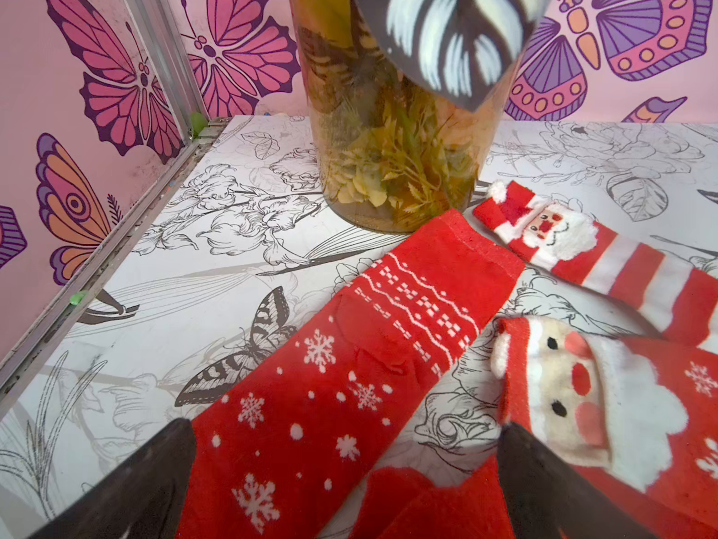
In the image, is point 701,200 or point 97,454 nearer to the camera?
point 97,454

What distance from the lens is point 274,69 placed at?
1.268ft

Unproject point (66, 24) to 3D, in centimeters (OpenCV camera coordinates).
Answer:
(-27.3, -21.4, 27.0)

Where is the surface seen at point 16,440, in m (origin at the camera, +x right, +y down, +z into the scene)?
(-0.189, 0.089, 0.163)

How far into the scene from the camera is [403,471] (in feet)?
0.46

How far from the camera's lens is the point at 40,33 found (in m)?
0.25

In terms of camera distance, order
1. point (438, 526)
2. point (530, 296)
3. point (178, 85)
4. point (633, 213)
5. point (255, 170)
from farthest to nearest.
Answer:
point (178, 85)
point (255, 170)
point (633, 213)
point (530, 296)
point (438, 526)

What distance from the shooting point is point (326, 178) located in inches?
10.04

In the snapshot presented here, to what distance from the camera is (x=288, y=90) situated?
15.89 inches

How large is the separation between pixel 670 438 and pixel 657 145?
0.31 m

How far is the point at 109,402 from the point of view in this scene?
175mm

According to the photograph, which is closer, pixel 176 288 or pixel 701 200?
pixel 176 288

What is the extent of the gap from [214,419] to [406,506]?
10.3 cm

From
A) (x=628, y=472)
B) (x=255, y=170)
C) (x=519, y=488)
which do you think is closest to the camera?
(x=519, y=488)

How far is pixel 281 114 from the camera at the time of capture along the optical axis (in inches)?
16.62

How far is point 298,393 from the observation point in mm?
171

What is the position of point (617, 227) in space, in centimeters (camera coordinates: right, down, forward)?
(20.8, -3.2, 25.6)

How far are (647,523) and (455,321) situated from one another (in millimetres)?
109

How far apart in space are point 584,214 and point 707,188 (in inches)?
4.65

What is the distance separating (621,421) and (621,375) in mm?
23

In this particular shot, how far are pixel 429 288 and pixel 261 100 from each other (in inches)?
14.09

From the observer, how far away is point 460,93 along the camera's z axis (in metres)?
0.09

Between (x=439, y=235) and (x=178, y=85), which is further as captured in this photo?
(x=178, y=85)
